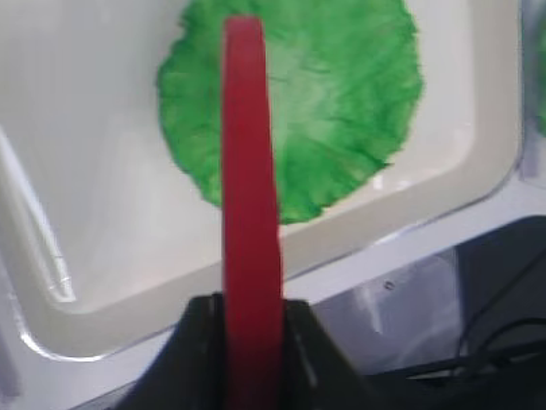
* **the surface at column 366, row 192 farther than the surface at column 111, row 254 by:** 4.6 centimetres
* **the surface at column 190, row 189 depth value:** 30.1 centimetres
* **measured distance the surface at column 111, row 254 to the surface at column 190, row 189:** 4.6 centimetres
